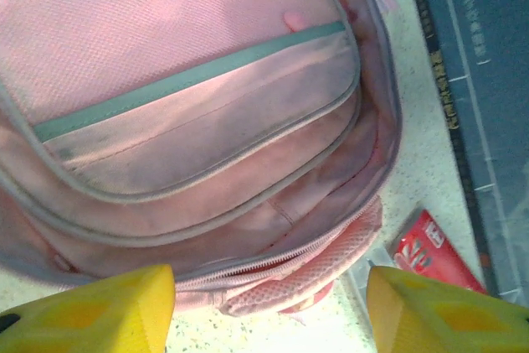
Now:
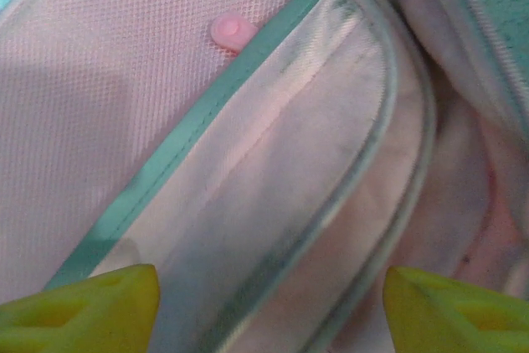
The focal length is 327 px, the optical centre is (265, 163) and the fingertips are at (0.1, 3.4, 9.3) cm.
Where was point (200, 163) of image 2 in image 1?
[264, 67]
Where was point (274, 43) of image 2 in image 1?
[313, 36]
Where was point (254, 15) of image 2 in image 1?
[306, 22]
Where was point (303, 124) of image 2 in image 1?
[315, 78]
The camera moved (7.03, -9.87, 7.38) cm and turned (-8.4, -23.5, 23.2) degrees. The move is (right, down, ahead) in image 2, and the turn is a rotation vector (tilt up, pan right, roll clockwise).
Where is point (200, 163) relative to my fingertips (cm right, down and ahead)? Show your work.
Match in image 1: (264, 67)
Lens distortion: small
Without the rotation = (264, 67) rotated by (8.4, 23.5, -23.2) degrees = (351, -15)
Parallax in y = -15 - 163 = -178 px
Pixels from centre = -15 - 163 = -178 px
Depth = (focal length * move down - pixels from centre * move ahead) / parallax = (327 * (-9.87) - (-178) * 7.38) / (-178) = (-3227.49 - (-1313.64)) / (-178) = -1913.85 / (-178) = 10.8 cm
Right of the camera = (x - centre x) * depth / focal length = (200 - 265) * 10.8 / 327 = -2.1 cm
Down from the camera = (y - centre y) * depth / focal length = (163 - 163) * 10.8 / 327 = 0.0 cm
Offset = (right, down, depth) - fingertips = (-2.1, 0.0, 10.8) - (0.1, 3.4, 9.3) = (-2.2, -3.4, 1.5) cm
Between the fingers? no
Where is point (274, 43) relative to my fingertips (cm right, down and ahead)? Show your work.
Match in image 1: (313, 36)
Lens distortion: small
Without the rotation = (313, 36) rotated by (8.4, 23.5, -23.2) degrees = (392, -84)
Parallax in y = -84 - 43 = -127 px
Pixels from centre = -84 - 163 = -247 px
Depth = (focal length * move down - pixels from centre * move ahead) / parallax = (327 * (-9.87) - (-247) * 7.38) / (-127) = (-3227.49 - (-1822.86)) / (-127) = -1404.63 / (-127) = 11.1 cm
Right of the camera = (x - centre x) * depth / focal length = (274 - 265) * 11.1 / 327 = 0.3 cm
Down from the camera = (y - centre y) * depth / focal length = (43 - 163) * 11.1 / 327 = -4.1 cm
Offset = (right, down, depth) - fingertips = (0.3, -4.1, 11.1) - (0.1, 3.4, 9.3) = (0.2, -7.5, 1.8) cm
Between the fingers? no
